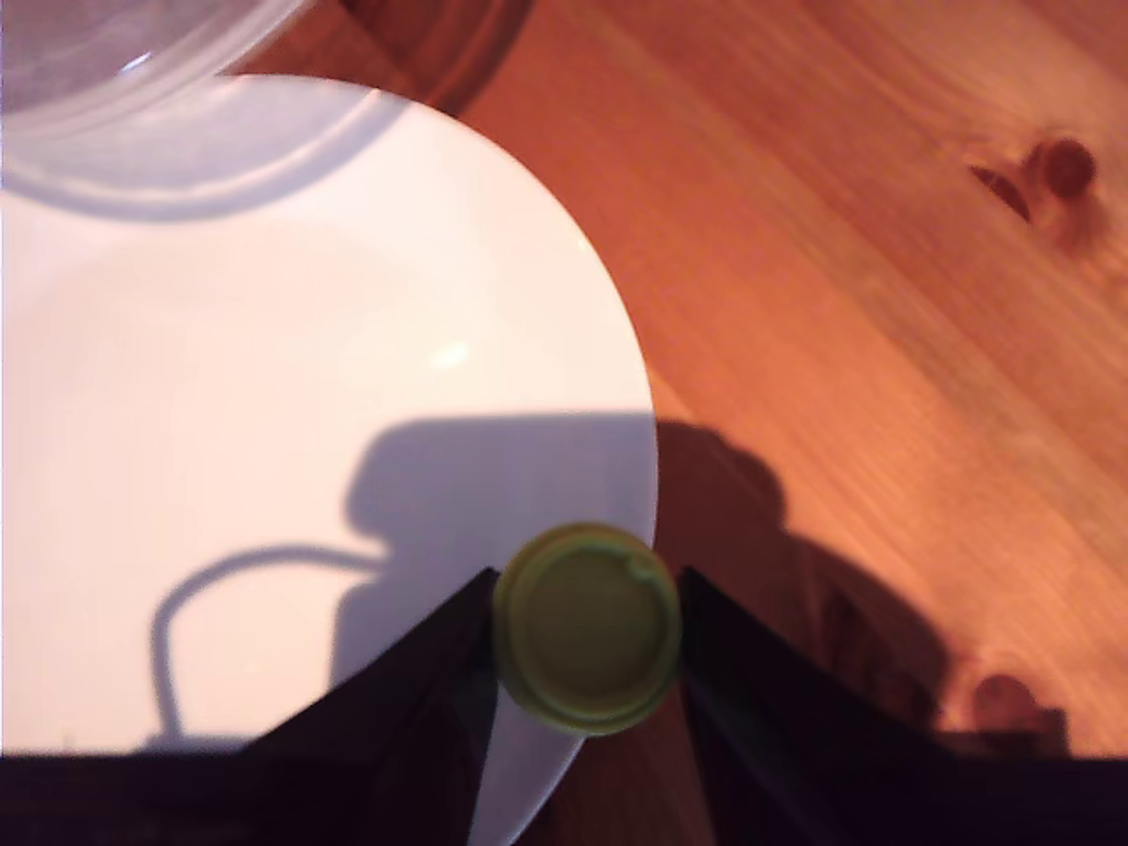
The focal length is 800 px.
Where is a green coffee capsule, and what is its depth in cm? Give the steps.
Location: (587, 626)
Opposite edges: (586, 522), (586, 735)
Size in pixels = 735 - 522 = 213 px
True size: about 3.0 cm
Depth = focal length * true size / size in pixels = 800 * 3.0 / 213 = 11.3 cm
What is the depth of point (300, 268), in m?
0.193
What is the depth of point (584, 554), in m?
0.119
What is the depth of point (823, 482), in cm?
17.7
